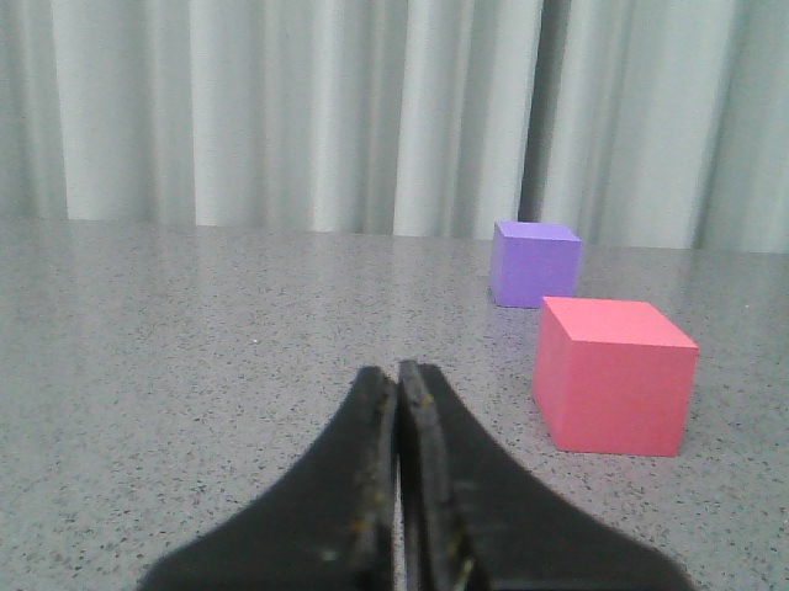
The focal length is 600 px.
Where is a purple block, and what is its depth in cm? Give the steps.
Pixel: (535, 259)
Opposite edges: (532, 306), (538, 223)
Span in the image = √((538 − 532)² + (306 − 223)²) = 83 px
Real span ≈ 7.2 cm
Depth = focal length × real span / span in the image = 600 × 7.2 / 83 = 52.0 cm
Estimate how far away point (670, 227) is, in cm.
73.0
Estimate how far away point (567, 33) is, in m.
0.668
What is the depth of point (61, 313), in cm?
43.5
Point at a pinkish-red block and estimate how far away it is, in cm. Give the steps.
Pixel: (612, 384)
Opposite edges: (534, 371), (692, 381)
Span in the image = √((692 − 534)² + (381 − 371)²) = 158 px
Real span ≈ 8.2 cm
Depth = focal length × real span / span in the image = 600 × 8.2 / 158 = 31.1 cm
